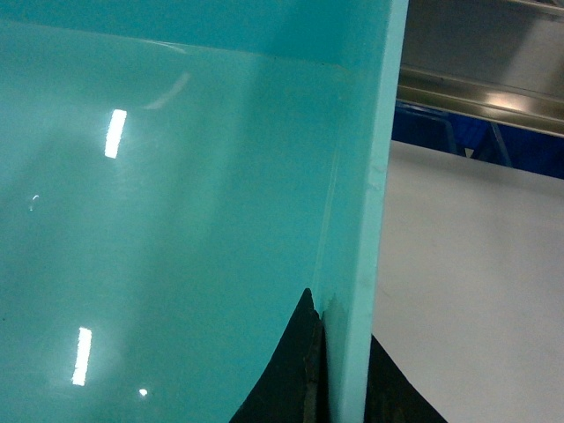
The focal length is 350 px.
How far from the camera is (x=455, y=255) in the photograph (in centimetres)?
37.8

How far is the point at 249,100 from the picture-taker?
0.18 metres

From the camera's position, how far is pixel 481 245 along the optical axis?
0.39 metres

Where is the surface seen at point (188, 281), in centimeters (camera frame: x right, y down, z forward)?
(-4.6, 2.9, 16.2)

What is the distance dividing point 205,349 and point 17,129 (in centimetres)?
15.1

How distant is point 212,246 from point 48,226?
83 mm

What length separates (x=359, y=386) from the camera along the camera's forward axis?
0.211 ft

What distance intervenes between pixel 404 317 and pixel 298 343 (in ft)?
0.96

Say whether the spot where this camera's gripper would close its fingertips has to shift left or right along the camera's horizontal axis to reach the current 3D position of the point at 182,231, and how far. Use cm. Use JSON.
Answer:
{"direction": "left", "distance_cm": 5.9}

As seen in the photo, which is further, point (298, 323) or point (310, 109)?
point (310, 109)

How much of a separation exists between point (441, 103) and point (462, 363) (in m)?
0.25

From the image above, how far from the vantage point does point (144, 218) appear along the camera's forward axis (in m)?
0.17

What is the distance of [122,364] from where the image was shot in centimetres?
15.3

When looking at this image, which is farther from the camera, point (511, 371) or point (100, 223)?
point (511, 371)

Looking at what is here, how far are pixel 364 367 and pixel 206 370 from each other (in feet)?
0.35

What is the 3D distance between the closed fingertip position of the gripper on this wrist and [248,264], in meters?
0.07

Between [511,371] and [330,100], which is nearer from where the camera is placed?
[330,100]

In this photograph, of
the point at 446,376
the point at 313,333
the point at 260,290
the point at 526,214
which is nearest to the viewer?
the point at 313,333

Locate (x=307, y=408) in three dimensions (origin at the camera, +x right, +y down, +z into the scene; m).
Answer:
(0.003, 0.033, 0.062)

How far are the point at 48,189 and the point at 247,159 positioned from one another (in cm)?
10.1

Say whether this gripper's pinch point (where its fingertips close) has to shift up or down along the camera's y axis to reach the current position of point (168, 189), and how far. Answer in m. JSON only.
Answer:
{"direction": "up", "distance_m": 0.037}

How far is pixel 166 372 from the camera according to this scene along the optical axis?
0.15 metres

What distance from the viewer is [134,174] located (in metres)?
0.18

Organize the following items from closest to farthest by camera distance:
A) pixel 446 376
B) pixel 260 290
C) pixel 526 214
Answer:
pixel 260 290 < pixel 446 376 < pixel 526 214

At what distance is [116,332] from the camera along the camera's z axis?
0.16m

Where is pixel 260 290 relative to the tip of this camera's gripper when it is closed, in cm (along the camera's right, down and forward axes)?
(-2.2, 1.0, 5.8)

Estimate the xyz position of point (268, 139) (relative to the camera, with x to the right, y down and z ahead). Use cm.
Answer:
(-1.0, -4.0, 17.9)
